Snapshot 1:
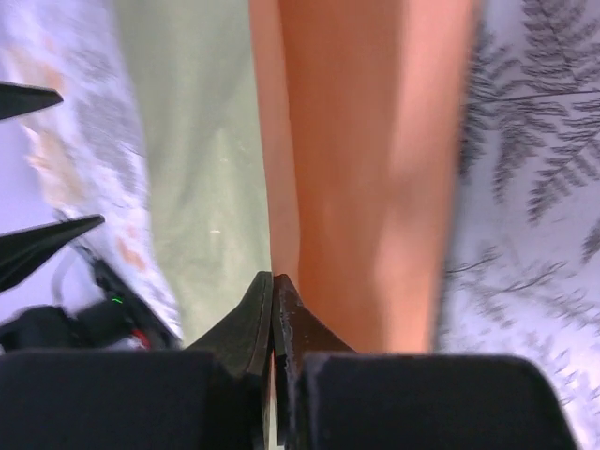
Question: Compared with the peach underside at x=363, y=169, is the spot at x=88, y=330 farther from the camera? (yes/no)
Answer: yes

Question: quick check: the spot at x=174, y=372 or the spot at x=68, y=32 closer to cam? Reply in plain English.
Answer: In the comparison between the spot at x=174, y=372 and the spot at x=68, y=32, the closer to the camera is the spot at x=174, y=372.

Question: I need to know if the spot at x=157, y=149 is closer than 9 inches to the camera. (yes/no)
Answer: no

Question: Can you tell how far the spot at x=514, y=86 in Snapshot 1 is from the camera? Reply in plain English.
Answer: The distance from the camera to the spot at x=514, y=86 in Snapshot 1 is 5.1 inches.

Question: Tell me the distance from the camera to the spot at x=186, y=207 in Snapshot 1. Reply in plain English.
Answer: The estimated depth of the spot at x=186, y=207 in Snapshot 1 from the camera is 12.1 inches.

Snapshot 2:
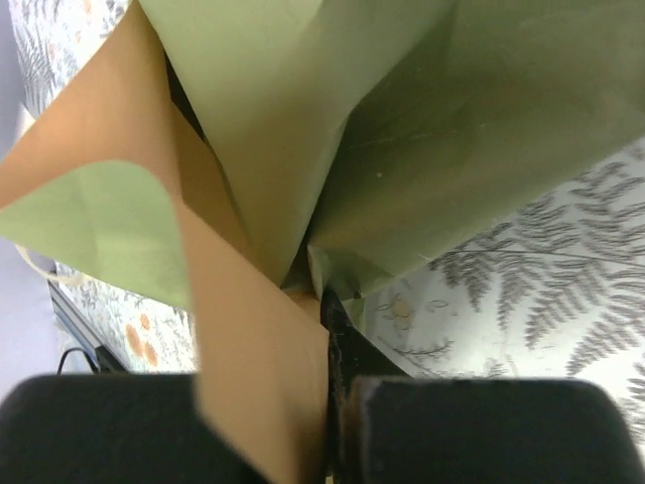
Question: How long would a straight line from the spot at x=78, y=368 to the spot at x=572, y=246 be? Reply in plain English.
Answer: From the spot at x=78, y=368 to the spot at x=572, y=246 it is 30.1 inches.

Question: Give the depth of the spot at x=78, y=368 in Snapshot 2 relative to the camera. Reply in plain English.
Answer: The spot at x=78, y=368 in Snapshot 2 lies at roughly 27.8 inches from the camera.

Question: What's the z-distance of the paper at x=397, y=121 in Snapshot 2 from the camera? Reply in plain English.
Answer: Relative to the camera, the paper at x=397, y=121 in Snapshot 2 sits at a depth of 6.1 inches.

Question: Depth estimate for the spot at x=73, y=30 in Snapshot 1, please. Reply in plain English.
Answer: The spot at x=73, y=30 in Snapshot 1 appears at a camera distance of 14.0 inches.

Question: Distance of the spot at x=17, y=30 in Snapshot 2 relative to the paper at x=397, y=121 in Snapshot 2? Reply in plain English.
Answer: Between the paper at x=397, y=121 in Snapshot 2 and the spot at x=17, y=30 in Snapshot 2, the distance is 22.3 inches.

